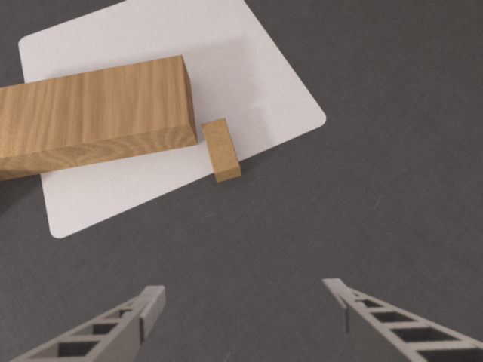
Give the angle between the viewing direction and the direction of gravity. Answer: 25°
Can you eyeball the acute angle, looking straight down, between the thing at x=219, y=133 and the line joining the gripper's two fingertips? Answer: 77°
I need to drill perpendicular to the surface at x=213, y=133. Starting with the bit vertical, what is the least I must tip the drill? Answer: 0°
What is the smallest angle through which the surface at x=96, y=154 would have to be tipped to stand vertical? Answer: 0°
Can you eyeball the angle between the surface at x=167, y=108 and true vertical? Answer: 90°
